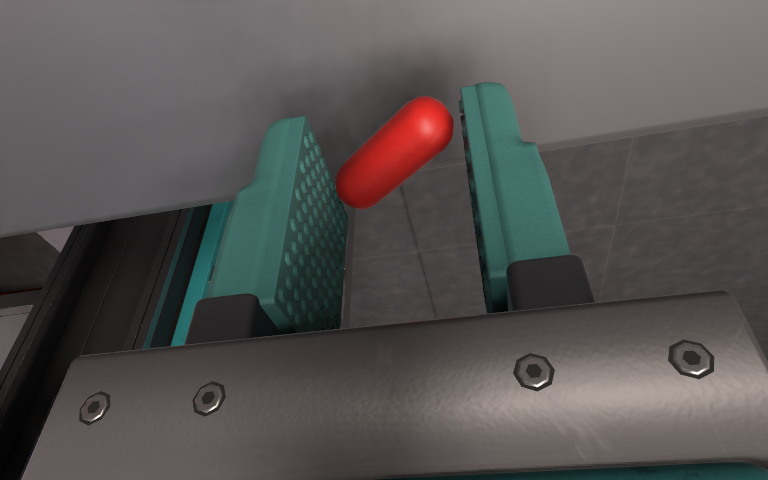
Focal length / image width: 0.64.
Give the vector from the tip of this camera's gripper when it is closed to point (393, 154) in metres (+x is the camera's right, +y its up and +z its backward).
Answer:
(-0.001, -0.001, 0.018)

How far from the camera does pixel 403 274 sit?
5.581 feet

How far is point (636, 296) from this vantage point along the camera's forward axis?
180.5cm

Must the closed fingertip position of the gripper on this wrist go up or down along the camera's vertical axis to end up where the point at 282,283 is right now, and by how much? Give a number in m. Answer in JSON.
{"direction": "down", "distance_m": 0.028}

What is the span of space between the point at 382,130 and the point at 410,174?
0.040 feet

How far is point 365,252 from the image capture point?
5.270ft

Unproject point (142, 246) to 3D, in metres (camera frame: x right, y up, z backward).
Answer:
(-0.311, -0.008, -0.644)

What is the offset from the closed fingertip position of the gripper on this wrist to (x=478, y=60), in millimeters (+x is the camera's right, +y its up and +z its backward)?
(24, 31, -15)

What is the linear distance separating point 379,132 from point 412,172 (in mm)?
12

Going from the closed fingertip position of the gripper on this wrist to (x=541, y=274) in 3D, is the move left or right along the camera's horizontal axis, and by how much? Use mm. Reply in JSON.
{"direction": "right", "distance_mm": 20}

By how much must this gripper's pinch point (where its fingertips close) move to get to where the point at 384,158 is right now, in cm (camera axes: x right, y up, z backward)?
(-0.3, -0.2, 1.6)

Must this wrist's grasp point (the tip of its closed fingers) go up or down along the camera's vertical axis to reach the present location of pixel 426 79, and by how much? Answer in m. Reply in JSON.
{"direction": "up", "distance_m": 0.027}

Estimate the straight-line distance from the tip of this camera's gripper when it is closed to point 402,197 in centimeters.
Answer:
128.5

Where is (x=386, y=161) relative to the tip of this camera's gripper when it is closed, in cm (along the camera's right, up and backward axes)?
(-0.3, -0.3, 1.6)

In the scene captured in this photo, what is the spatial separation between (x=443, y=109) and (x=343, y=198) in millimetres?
33

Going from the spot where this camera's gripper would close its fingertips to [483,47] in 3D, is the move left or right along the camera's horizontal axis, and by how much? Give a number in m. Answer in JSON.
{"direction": "right", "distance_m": 0.025}

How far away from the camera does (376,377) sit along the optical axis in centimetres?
6.5

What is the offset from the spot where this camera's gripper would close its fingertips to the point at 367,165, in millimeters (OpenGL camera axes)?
(-7, -3, 13)

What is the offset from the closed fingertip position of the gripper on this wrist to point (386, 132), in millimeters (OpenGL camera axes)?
(-3, 4, 17)

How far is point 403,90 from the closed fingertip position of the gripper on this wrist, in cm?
3.4
